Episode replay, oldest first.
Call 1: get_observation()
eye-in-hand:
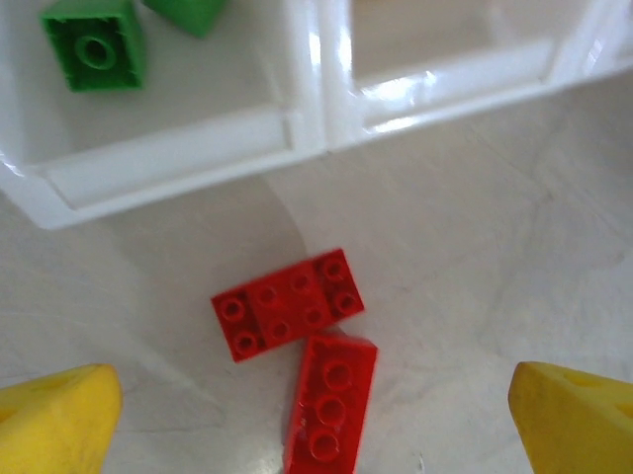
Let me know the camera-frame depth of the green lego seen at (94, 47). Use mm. 165 mm.
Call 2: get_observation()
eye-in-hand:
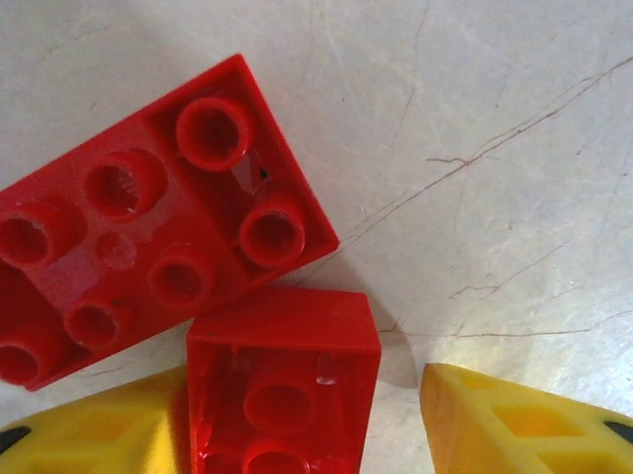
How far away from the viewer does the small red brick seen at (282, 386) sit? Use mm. 69 mm.
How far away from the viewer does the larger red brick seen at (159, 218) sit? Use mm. 57 mm.
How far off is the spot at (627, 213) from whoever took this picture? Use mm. 78 mm.
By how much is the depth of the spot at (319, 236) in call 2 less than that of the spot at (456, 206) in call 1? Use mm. 145 mm.
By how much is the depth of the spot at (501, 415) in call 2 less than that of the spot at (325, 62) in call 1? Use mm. 65 mm.
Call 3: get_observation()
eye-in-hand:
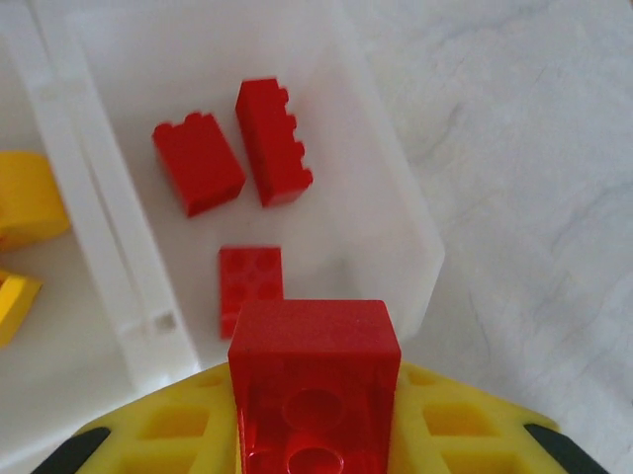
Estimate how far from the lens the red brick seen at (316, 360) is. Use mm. 67 mm.
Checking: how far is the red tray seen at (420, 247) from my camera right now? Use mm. 168 mm.
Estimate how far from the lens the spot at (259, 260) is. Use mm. 199 mm.
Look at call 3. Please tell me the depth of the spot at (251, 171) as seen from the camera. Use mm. 224 mm.
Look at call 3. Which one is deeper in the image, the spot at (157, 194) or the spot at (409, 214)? The spot at (157, 194).
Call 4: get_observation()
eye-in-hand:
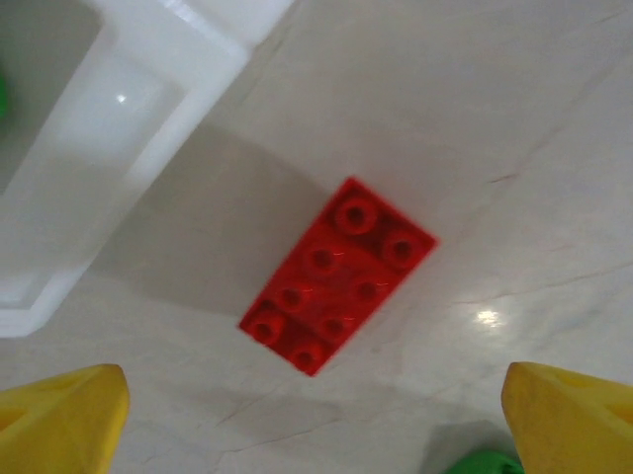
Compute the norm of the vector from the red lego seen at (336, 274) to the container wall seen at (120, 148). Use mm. 67 mm.
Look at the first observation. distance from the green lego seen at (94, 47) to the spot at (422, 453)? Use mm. 248 mm.
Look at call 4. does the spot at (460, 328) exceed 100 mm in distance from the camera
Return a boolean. True
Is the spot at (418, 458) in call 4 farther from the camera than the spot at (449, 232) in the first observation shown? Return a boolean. False
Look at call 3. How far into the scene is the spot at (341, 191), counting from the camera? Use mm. 216 mm.
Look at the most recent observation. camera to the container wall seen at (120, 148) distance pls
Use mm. 94 mm.
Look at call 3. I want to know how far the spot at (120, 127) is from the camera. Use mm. 205 mm.
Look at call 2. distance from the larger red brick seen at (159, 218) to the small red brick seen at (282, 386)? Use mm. 36 mm.
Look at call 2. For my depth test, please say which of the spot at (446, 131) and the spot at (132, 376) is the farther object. The spot at (132, 376).
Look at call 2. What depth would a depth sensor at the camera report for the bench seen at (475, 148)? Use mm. 74 mm.
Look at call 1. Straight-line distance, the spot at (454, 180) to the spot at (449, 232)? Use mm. 28 mm.
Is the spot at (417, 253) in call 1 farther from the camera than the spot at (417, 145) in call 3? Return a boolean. False
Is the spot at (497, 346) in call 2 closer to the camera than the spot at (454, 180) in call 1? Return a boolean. True
